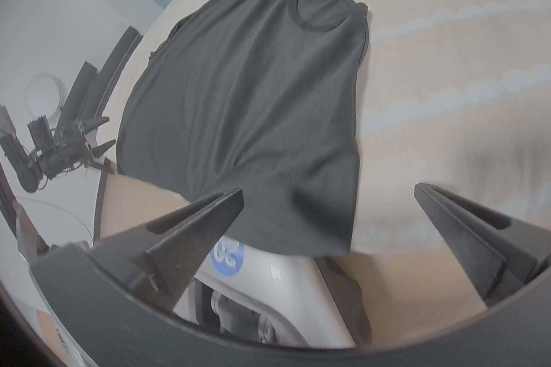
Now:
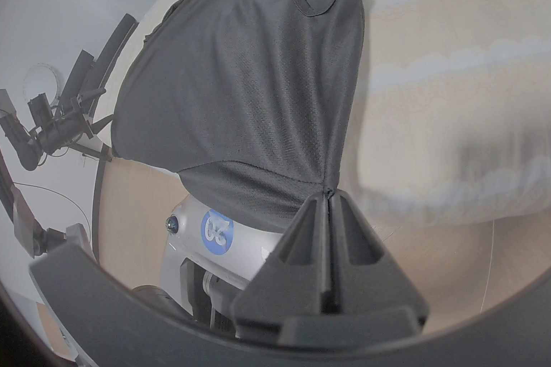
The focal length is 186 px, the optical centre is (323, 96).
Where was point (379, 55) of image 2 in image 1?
[396, 89]
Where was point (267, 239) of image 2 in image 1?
[277, 261]
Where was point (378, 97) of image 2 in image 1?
[396, 132]
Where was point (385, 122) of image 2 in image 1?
[404, 158]
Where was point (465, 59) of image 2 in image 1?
[479, 92]
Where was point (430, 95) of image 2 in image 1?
[447, 130]
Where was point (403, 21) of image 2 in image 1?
[417, 53]
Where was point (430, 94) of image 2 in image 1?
[446, 129]
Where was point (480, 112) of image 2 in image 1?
[492, 145]
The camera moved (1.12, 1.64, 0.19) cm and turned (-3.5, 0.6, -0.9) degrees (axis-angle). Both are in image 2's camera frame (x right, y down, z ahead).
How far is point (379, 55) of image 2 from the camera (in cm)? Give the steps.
Match in image 1: (396, 89)
Lens distortion: small
Without the rotation = (396, 89) rotated by (3.5, -0.6, 0.9) degrees = (394, 79)
Disparity in y = 79 - 55 = 24 px
Pixels from centre = 79 - 96 = -17 px
Depth = (focal length × move down - pixels from centre × move ahead) / disparity = (186 × 1.64 - (-17) × 0.19) / 24 = (305.04 - (-3.23)) / 24 = 308.27 / 24 = 12.8 cm
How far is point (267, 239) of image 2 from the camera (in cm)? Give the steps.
Match in image 1: (277, 261)
Lens distortion: too large to triangulate
Depth ≈ 26.1 cm
